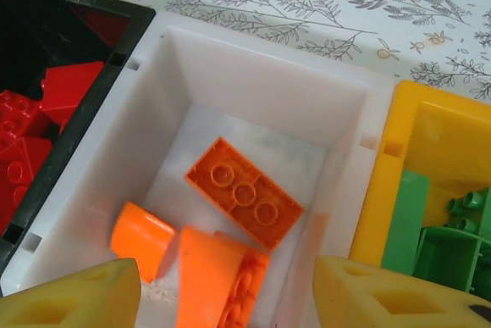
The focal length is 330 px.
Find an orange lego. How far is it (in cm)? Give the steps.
Location: (141, 237)
Endpoints: (114, 230), (164, 255)
Size in the image = √((164 - 114)² + (255 - 230)²) = 56 px
Physical size ≈ 3.0 cm
Distance = focal length · physical size / size in the image = 330 · 3.0 / 56 = 17.7 cm
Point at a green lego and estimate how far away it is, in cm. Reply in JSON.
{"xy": [405, 227], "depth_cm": 16.3}
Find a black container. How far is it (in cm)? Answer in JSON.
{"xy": [18, 25], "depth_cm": 21.9}
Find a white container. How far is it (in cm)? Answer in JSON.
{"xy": [303, 113], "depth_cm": 18.5}
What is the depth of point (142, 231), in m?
0.174
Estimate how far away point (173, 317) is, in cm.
18.6
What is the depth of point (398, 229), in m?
0.163
